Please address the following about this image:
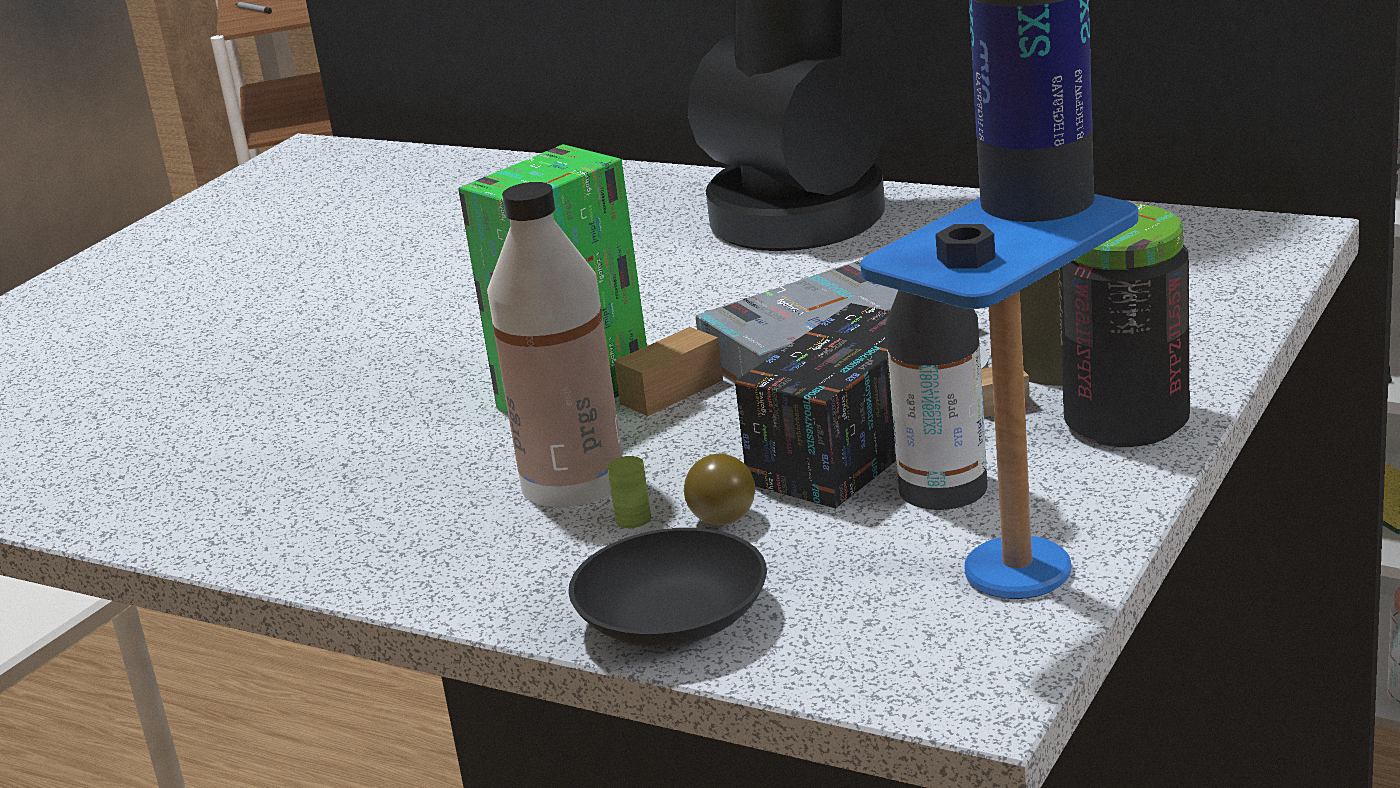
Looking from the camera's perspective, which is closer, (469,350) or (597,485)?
(597,485)

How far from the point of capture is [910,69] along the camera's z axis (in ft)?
5.692

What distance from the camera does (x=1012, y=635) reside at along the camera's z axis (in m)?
1.096

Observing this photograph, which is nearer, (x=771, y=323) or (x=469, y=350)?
(x=771, y=323)

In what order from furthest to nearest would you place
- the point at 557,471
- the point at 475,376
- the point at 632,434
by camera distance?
the point at 475,376 → the point at 632,434 → the point at 557,471

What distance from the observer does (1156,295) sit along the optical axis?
3.991ft

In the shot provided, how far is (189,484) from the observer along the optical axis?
4.471ft

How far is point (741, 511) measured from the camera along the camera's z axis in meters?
1.220

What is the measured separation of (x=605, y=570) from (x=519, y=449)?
13.7 cm

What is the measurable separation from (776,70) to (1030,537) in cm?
55.9

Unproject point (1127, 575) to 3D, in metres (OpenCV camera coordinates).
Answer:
(0.236, 0.100, 1.136)

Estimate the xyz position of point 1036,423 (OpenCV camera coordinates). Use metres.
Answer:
(0.213, 0.019, 1.307)

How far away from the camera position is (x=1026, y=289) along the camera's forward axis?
1329mm

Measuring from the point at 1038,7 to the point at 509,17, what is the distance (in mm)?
968

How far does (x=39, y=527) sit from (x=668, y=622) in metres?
0.455

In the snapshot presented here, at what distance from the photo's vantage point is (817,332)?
1.294m

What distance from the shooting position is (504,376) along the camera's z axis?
4.125 feet
